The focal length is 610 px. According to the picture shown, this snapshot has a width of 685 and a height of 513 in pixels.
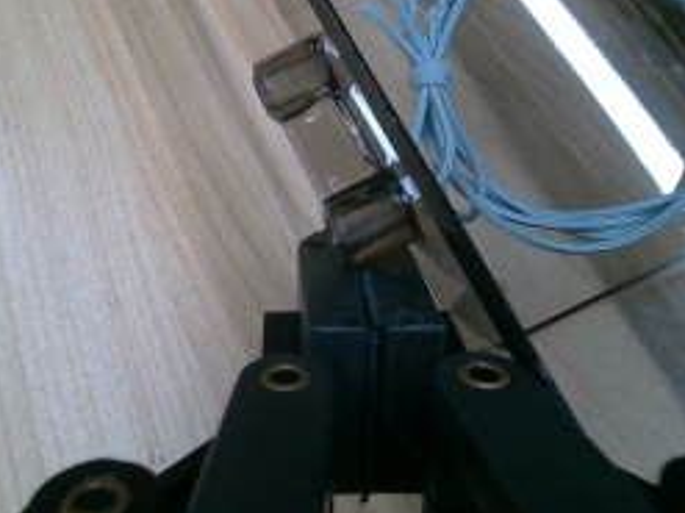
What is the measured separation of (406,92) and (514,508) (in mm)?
102

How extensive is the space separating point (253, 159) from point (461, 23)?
0.201ft

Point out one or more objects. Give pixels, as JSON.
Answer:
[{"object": "small clear handle", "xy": [331, 145]}]

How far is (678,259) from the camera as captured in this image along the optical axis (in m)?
0.130

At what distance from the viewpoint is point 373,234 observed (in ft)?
0.270

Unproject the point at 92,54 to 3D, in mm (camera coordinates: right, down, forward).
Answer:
(-60, -48, 138)

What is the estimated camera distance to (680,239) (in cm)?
13.2

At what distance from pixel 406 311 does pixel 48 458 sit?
0.078 metres

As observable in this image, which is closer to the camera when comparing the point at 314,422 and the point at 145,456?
the point at 314,422

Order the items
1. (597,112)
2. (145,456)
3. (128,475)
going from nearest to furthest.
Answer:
(128,475), (145,456), (597,112)

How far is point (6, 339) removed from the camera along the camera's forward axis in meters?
0.117

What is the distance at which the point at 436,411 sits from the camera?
2.75 inches

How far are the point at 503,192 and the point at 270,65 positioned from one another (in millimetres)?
69

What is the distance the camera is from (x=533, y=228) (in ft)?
0.427

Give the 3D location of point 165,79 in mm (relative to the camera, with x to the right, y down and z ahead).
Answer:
(-42, -42, 137)

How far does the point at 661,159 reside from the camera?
13.7 centimetres

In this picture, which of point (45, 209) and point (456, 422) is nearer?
point (456, 422)

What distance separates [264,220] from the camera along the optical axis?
12.7 centimetres
